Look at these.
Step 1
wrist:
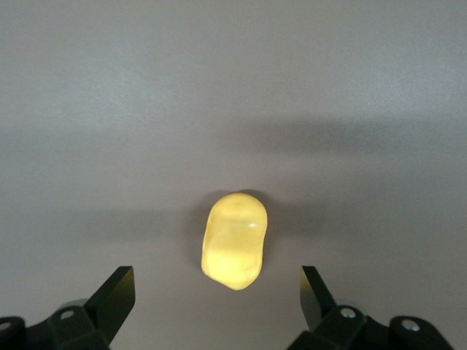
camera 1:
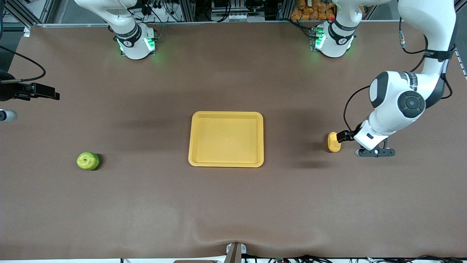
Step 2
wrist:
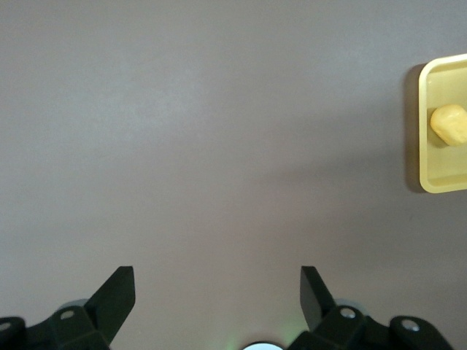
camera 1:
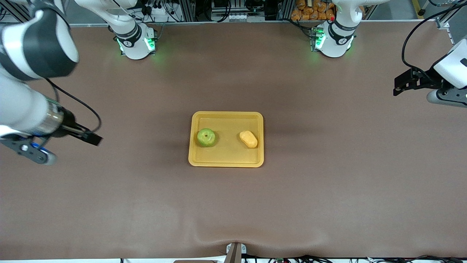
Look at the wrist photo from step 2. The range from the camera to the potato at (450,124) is 0.530 m.
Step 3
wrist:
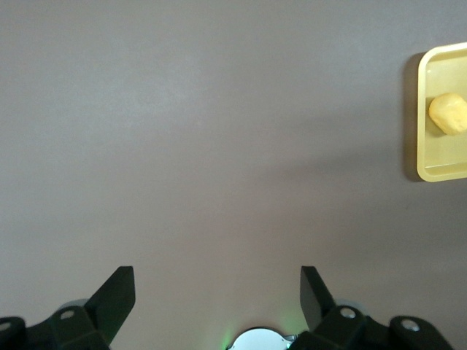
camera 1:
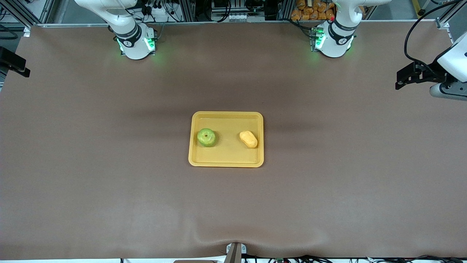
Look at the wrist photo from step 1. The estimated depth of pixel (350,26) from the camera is 0.248 m.
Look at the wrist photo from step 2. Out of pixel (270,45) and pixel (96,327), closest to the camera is pixel (96,327).
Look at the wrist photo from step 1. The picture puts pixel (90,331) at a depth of 0.090 m.
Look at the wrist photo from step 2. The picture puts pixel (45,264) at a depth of 0.657 m.
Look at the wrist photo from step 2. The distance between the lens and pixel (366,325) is 0.101 m.
